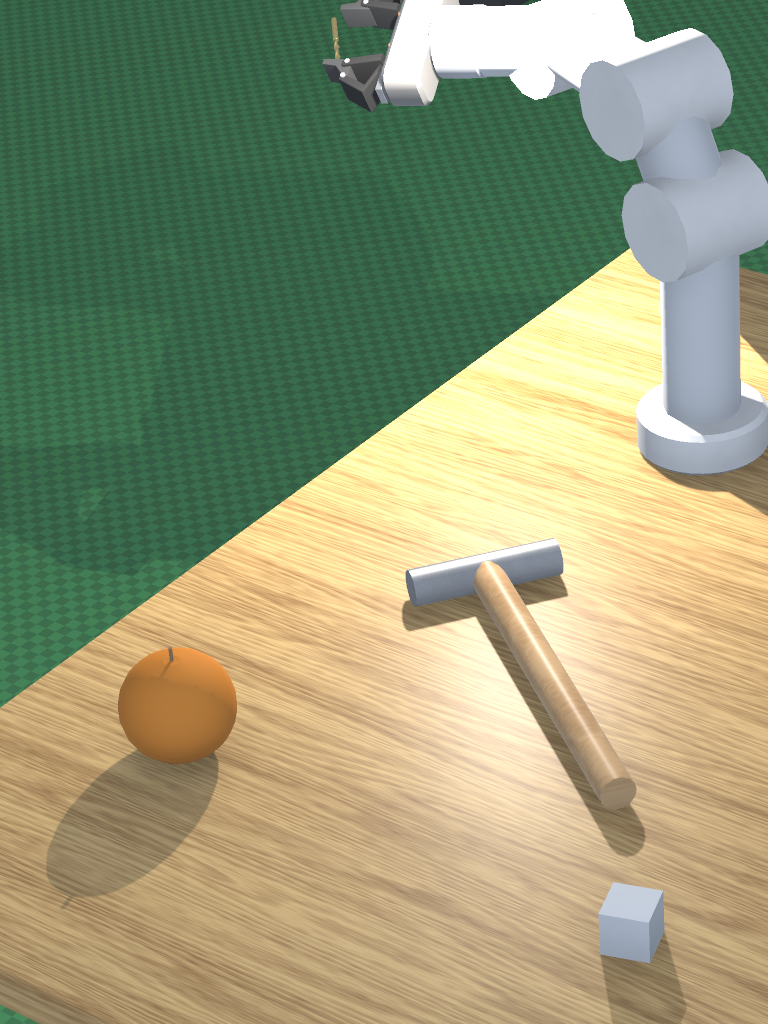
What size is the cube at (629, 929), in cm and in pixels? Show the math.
True size ≈ 4.4 cm
Endpoints: (624, 958), (637, 886)
Size in the image = √((637 − 624)² + (958 − 886)²) = 73 px
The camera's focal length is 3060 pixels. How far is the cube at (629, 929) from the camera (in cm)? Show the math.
Distance = focal length × true size / size in the image = 3060 × 4.4 / 73 = 184.4 cm
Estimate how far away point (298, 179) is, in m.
4.24
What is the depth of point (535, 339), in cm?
250.3
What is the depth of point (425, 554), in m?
2.24
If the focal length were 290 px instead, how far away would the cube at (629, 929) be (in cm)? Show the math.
Distance = focal length × true size / size in the image = 290 × 4.4 / 73 = 17.5 cm
